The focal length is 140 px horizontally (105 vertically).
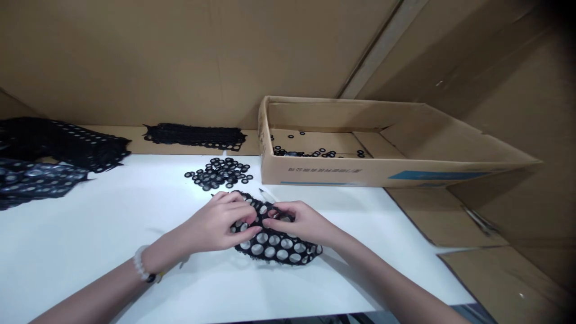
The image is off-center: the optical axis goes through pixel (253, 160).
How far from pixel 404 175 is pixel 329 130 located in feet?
0.970

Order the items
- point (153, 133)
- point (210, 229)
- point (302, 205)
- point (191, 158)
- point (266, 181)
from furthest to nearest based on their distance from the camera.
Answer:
point (153, 133), point (191, 158), point (266, 181), point (302, 205), point (210, 229)

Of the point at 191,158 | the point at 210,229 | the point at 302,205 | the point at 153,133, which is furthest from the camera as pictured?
the point at 153,133

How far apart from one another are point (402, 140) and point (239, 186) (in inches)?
21.92

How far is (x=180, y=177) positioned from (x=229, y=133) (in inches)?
10.11

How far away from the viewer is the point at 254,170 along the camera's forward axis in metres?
0.396

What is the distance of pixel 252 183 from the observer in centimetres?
36.5

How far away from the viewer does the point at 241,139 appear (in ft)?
1.592

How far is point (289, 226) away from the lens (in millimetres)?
207

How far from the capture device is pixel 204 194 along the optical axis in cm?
33.3

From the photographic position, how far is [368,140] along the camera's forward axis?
0.562 metres

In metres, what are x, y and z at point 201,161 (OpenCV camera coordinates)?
(-0.150, 0.004, 0.405)

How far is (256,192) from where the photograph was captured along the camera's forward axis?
0.344 m

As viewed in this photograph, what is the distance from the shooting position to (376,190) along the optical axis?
363 millimetres

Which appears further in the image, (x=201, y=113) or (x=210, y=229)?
(x=201, y=113)

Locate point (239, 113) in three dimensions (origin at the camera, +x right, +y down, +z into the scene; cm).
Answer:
(-5.0, -21.9, 49.3)

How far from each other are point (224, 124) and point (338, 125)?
40.8 cm

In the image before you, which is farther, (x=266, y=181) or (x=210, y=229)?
(x=266, y=181)

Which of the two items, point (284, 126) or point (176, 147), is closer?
point (176, 147)

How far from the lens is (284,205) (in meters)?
0.234

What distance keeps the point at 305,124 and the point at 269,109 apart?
6.08 inches

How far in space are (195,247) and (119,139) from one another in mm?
450

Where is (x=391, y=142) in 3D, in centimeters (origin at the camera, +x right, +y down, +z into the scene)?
(47.8, -8.6, 48.8)
